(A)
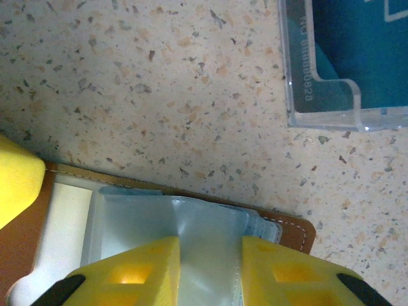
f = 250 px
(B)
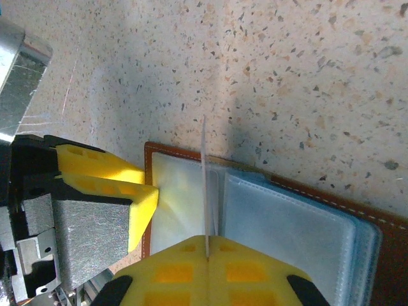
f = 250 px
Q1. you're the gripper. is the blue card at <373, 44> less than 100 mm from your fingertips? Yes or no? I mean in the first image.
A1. yes

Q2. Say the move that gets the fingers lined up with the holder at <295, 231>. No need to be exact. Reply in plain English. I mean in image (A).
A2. Needs 35 mm to the right and 0 mm up to point at the holder at <295, 231>.

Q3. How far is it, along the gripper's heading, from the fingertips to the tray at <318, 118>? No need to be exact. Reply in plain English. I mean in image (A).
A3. 9 mm in the pointing direction.

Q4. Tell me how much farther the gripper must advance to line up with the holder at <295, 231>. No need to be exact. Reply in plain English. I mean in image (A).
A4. 9 mm forward.

